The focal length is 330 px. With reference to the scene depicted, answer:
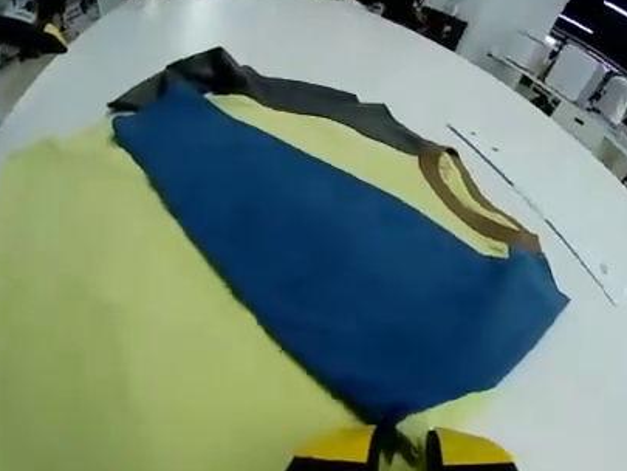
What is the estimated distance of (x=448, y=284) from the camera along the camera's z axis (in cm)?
17.4

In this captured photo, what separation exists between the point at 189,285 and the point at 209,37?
0.501 meters

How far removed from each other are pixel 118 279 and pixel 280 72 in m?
0.329

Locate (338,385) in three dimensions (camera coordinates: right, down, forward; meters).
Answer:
(0.008, 0.062, 0.126)

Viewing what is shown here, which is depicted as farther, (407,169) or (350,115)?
(350,115)

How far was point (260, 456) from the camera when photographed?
102 mm

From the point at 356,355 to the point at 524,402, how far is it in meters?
0.097

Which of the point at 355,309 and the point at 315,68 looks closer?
the point at 355,309

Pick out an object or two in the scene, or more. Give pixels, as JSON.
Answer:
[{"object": "ribbed brown neck band", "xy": [482, 205]}]

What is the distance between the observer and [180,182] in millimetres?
196

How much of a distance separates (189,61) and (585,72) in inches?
92.64

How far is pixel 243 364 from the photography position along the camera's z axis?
0.128m

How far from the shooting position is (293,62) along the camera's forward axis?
41.8 centimetres

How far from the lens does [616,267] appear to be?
25.0 cm

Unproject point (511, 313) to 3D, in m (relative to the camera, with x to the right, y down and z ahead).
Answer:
(0.118, 0.046, 0.166)

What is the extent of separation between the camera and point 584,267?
0.763ft

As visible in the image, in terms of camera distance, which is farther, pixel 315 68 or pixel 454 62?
pixel 454 62

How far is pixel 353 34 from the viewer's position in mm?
684
